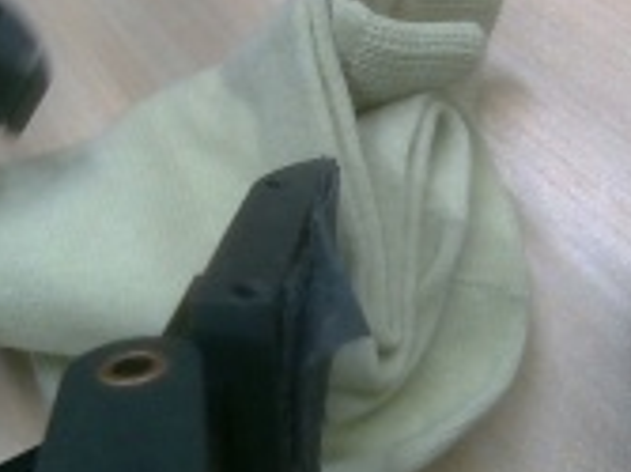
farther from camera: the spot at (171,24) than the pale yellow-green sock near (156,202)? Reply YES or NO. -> YES.
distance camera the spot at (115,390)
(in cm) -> 6 centimeters.
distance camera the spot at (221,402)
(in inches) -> 3 inches.
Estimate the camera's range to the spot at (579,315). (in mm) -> 119 millimeters.
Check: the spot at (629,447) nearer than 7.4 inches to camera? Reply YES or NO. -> YES.
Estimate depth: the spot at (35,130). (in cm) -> 18 centimeters.
